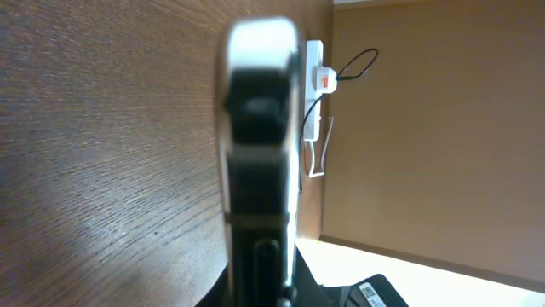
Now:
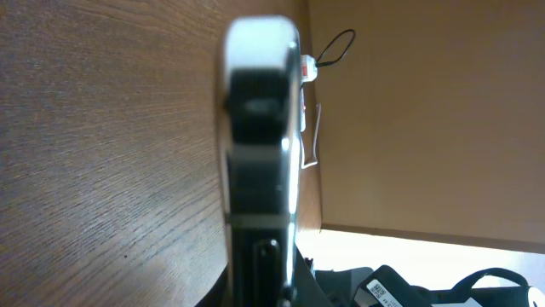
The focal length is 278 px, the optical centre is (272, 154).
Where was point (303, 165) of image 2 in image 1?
[311, 175]
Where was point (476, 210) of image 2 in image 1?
[476, 240]
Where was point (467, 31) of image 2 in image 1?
[486, 63]
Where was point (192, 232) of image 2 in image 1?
[210, 220]
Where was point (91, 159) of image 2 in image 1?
[141, 137]
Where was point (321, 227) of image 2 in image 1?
[319, 238]
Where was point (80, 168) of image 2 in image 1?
[131, 144]
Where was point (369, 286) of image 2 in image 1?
moved
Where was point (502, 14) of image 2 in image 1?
[524, 51]
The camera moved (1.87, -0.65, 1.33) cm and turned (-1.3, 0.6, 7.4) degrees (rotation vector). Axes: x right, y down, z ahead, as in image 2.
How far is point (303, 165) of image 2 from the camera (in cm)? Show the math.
Same point in image 1: (311, 175)
Lens distortion: small
Without the rotation = (311, 175) rotated by (1.3, -0.6, -7.4) degrees = (310, 164)
Parallax in x = 310 - 303 = 7 px, too small to triangulate
Depth ≈ 68.7 cm
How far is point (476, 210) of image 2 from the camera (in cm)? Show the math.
Same point in image 1: (476, 240)
Lens distortion: small
Without the rotation = (476, 240) rotated by (1.3, -0.6, -7.4) degrees = (479, 206)
Parallax in y = 206 - 210 = -4 px, too small to triangulate
Depth ≈ 80.4 cm
